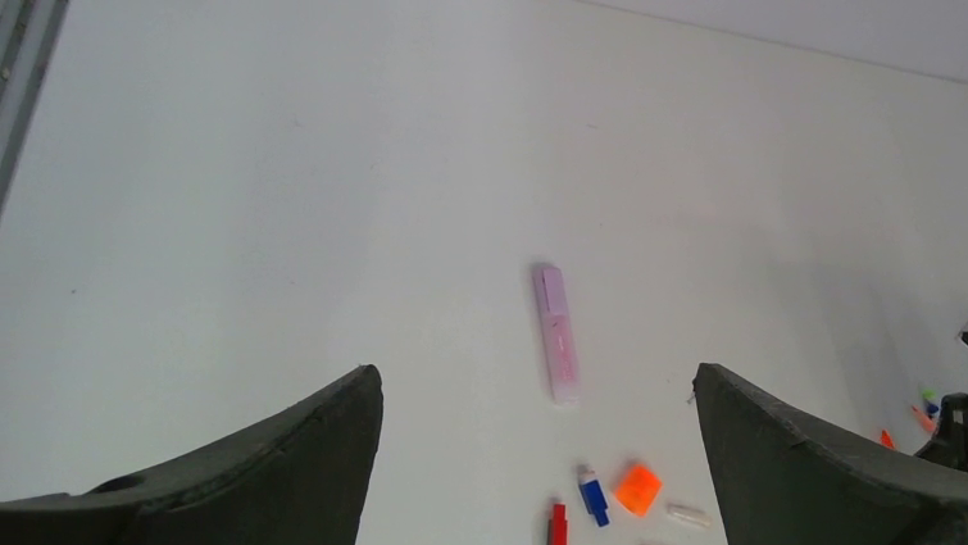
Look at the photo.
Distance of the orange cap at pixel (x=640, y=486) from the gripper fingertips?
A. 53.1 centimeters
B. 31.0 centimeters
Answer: B. 31.0 centimeters
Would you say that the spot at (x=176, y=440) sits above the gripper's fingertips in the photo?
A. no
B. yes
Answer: A. no
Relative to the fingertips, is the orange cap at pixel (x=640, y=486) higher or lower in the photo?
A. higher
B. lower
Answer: B. lower
